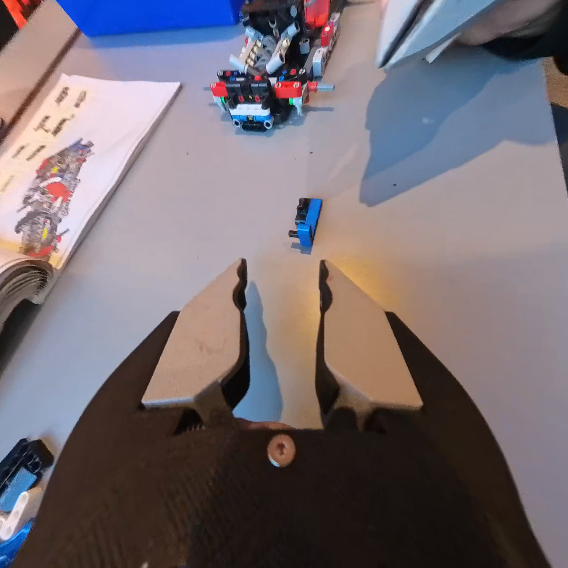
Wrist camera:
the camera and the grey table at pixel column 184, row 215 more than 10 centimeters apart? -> yes
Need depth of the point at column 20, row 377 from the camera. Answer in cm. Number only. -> 18.4
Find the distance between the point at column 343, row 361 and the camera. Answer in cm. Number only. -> 7.3
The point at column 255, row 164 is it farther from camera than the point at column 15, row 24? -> no
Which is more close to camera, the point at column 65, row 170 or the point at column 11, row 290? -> point at column 11, row 290
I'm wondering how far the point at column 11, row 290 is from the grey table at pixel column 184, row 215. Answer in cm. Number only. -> 14.1
